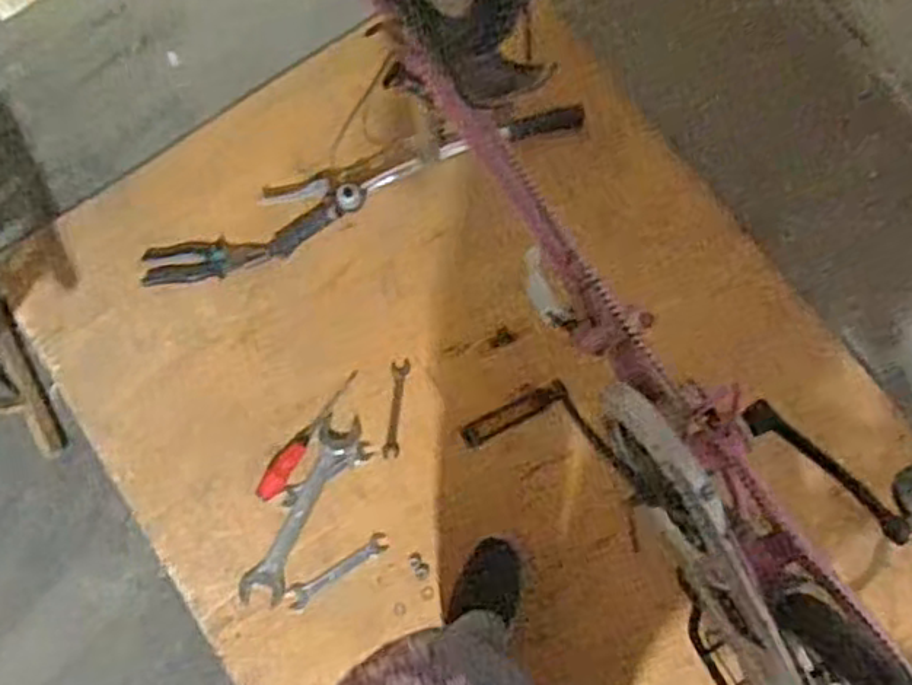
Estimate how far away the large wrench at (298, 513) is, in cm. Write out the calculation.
Edges: (358, 416), (266, 589)
True size parallel to the image plane ≈ 27.4 cm
Size in pixels = √((358 - 266)² + (589 - 416)²) = 196 px
Focal length ≈ 890 px
Depth = focal length × true size / size in pixels = 890 × 27.4 / 196 = 124.4 cm
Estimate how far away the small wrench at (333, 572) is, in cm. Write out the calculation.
Edges: (288, 606), (386, 536)
True size parallel to the image plane ≈ 16.6 cm
Size in pixels = √((386 - 288)² + (606 - 536)²) = 120 px
Depth = focal length × true size / size in pixels = 890 × 16.6 / 120 = 123.1 cm
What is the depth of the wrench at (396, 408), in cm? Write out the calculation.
Edges: (402, 359), (392, 457)
True size parallel to the image plane ≈ 14.1 cm
Size in pixels = √((402 - 392)² + (457 - 359)²) = 99 px
Depth = focal length × true size / size in pixels = 890 × 14.1 / 99 = 126.8 cm
